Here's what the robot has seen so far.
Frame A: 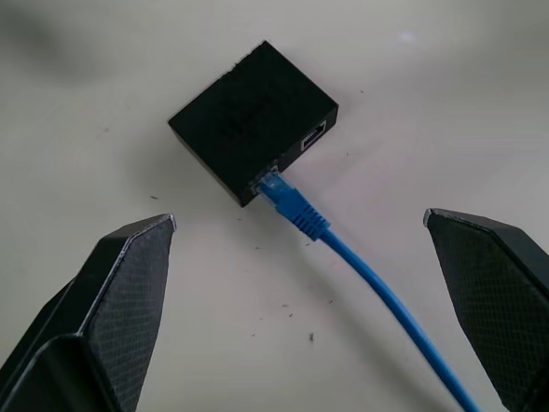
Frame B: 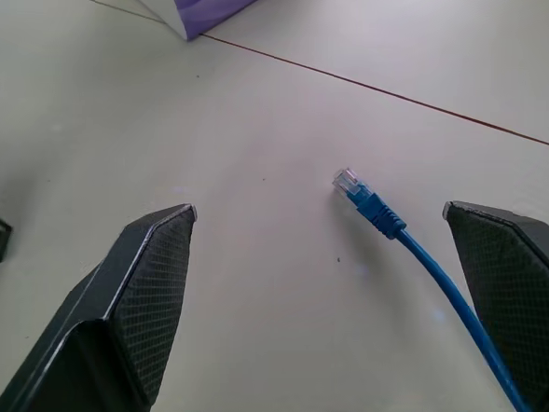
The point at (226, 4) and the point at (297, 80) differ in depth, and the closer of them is the point at (297, 80).
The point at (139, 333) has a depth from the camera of 6.4 centimetres.
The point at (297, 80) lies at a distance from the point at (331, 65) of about 2.6 centimetres.
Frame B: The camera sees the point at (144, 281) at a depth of 6.8 centimetres.
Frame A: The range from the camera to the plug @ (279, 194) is 14.7 centimetres.
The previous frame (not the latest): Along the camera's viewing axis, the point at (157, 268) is 8.7 centimetres out.
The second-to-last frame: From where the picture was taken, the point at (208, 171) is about 16.1 centimetres away.
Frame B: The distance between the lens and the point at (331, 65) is 23.7 centimetres.
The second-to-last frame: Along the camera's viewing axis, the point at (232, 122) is 15.4 centimetres out.
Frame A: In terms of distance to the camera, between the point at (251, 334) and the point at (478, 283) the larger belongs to the point at (251, 334).
